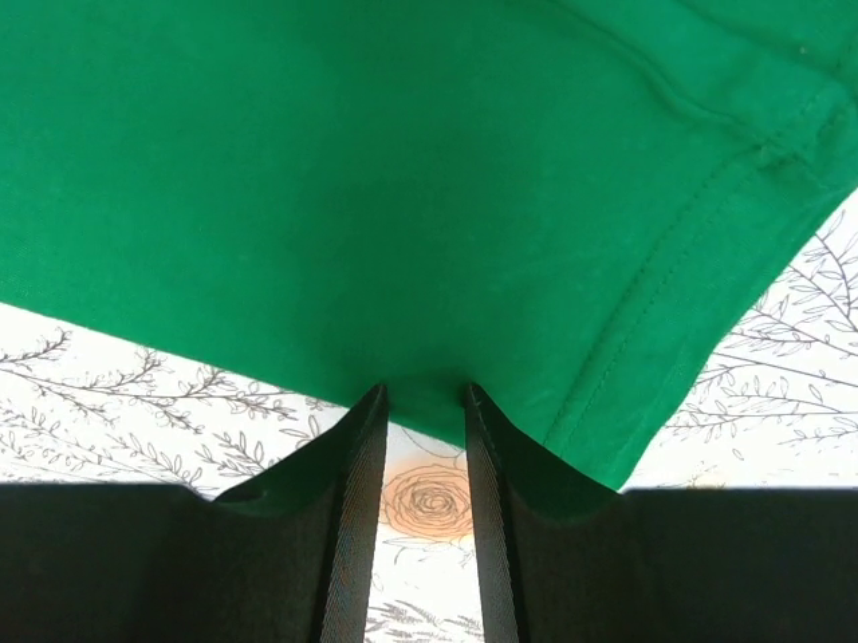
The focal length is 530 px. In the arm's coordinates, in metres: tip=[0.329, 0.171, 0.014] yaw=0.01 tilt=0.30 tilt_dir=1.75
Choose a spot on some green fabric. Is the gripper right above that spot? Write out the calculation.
Green fabric: at (534, 200)
Spot straight below the gripper: (425, 391)
Error right in the picture ~ 0.026 m
Error up in the picture ~ 0.057 m
Picture right, in the arm's axes = (cos(yaw), sin(yaw)) = (cos(0.01), sin(0.01)) = (1.000, 0.010)
Picture up, in the arm's axes = (-sin(yaw), cos(yaw)) = (-0.010, 1.000)
Move = error right * picture right + error up * picture up = 0.026 * (1.000, 0.010) + 0.057 * (-0.010, 1.000) = (0.025, 0.057) m
Target = tip + move = (0.329, 0.171) + (0.025, 0.057) = (0.354, 0.228) m
Length of the move = sqrt(0.025**2 + 0.057**2) = 0.062 m
Lined up (within 0.02 m)? 0.062 >= 0.02, so no
